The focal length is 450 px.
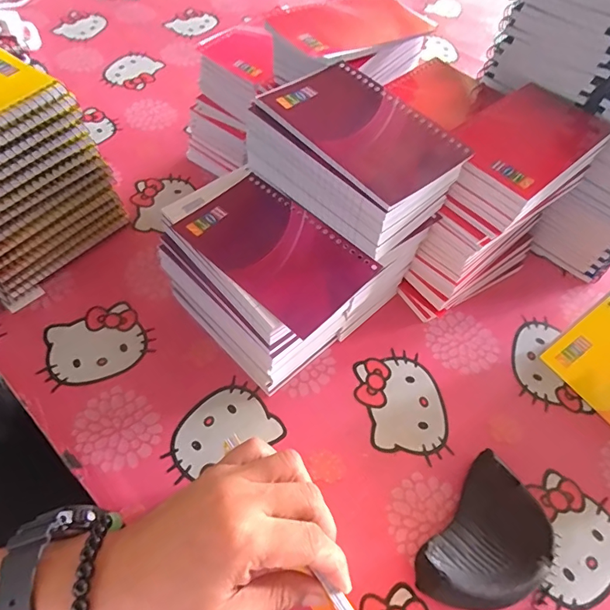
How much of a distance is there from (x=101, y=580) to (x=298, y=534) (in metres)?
0.096

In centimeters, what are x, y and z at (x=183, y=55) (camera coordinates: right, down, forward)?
(-17.7, -36.2, 64.6)

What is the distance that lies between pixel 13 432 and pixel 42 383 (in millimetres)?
660

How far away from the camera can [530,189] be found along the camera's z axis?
0.306 meters

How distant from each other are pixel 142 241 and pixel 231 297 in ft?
0.677

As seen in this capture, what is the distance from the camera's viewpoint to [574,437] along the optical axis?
36.2 cm

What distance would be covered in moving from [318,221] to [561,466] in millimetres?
268

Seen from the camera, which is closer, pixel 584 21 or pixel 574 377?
pixel 584 21

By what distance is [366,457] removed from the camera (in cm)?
34.5

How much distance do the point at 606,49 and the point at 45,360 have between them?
1.661ft

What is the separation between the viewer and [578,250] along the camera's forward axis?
440mm

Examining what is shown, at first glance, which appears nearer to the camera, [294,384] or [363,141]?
[363,141]

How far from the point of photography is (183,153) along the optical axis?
0.523 meters

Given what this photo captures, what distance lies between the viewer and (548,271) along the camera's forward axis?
1.508 feet

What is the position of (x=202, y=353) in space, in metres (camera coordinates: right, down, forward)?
(-0.089, 0.042, 0.385)

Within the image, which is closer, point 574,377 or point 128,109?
point 574,377

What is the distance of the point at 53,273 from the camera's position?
41.9 cm

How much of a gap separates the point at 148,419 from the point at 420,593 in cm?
23.1

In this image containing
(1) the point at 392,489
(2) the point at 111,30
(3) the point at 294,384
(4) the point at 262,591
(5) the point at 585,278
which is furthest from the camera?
(2) the point at 111,30

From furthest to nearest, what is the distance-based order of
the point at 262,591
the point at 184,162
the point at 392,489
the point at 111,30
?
1. the point at 111,30
2. the point at 184,162
3. the point at 392,489
4. the point at 262,591

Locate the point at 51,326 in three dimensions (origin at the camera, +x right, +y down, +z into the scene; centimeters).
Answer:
(-22.2, 1.9, 39.0)

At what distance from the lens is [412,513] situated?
1.066ft

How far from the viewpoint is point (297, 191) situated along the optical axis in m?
0.322
